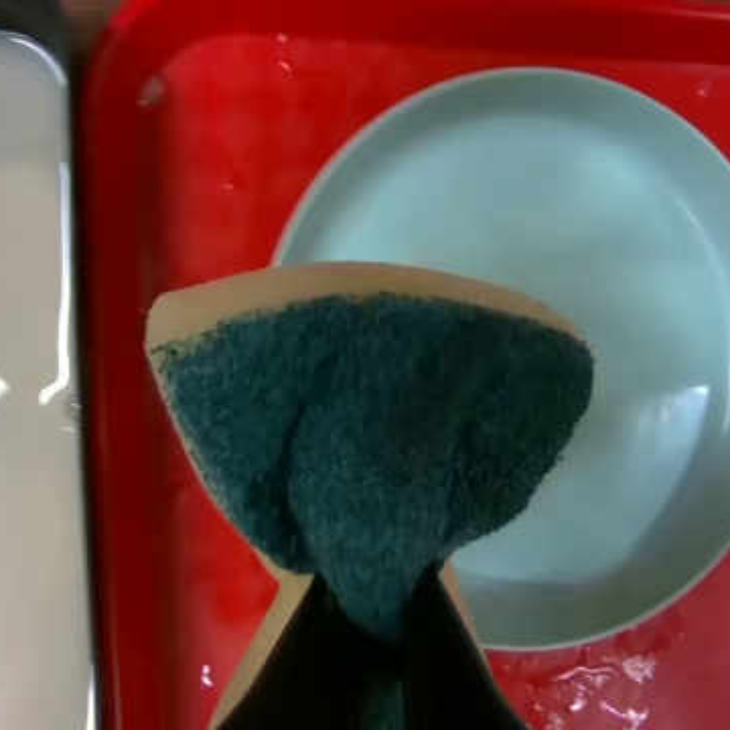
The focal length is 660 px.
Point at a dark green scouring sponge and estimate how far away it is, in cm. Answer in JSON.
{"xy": [376, 408], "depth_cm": 7.7}
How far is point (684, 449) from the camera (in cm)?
24.2
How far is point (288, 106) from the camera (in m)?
0.209
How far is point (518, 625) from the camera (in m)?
0.226
